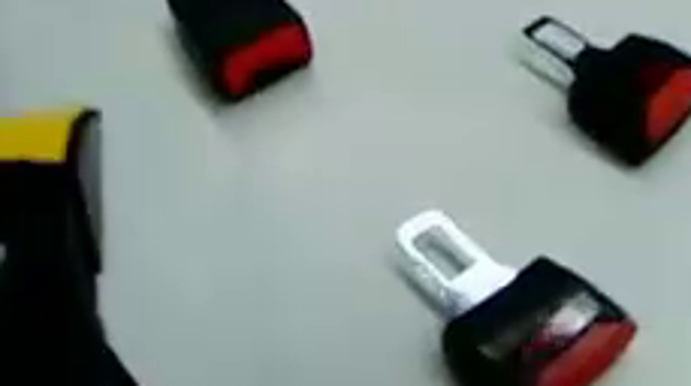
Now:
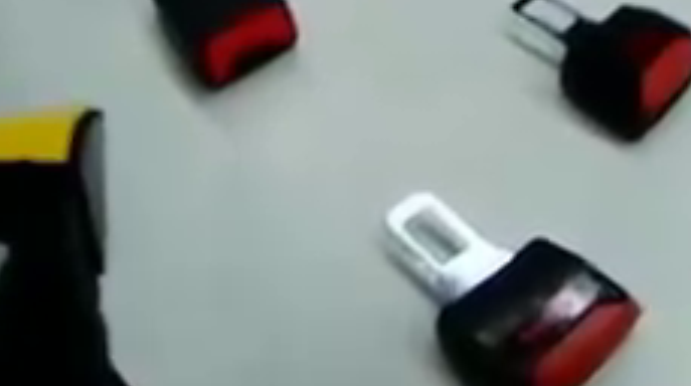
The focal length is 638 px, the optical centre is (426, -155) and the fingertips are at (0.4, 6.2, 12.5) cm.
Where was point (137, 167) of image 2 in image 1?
[151, 176]
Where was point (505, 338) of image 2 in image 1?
[509, 351]
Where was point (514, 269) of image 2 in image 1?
[518, 287]
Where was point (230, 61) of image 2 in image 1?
[247, 76]
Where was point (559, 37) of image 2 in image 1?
[568, 63]
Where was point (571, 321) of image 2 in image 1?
[571, 337]
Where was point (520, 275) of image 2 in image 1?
[523, 293]
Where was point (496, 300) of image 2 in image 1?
[500, 315]
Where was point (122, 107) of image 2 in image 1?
[138, 117]
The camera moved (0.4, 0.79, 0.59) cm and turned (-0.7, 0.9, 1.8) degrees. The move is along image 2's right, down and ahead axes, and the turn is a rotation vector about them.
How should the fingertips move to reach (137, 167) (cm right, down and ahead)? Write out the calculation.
Same point in image 1: (151, 176)
Lens distortion: too large to triangulate
Estimated depth ≈ 21.1 cm
Right of the camera ≈ -11.5 cm
Down from the camera ≈ 12.8 cm
From the fingertips = (right, down, depth) - fingertips = (-11.5, 12.8, 21.1) - (0.4, 6.2, 12.5) = (-11.9, 6.6, 8.6) cm
If I closed now, would that point be between the fingertips? no
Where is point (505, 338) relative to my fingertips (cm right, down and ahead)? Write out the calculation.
Same point in image 1: (509, 351)
Lens distortion: too large to triangulate
Estimated depth ≈ 13.5 cm
Right of the camera ≈ 2.2 cm
Down from the camera ≈ 13.5 cm
From the fingertips = (right, down, depth) - fingertips = (2.2, 13.5, 13.5) - (0.4, 6.2, 12.5) = (1.8, 7.3, 1.0) cm
If I closed now, would that point be between the fingertips? no
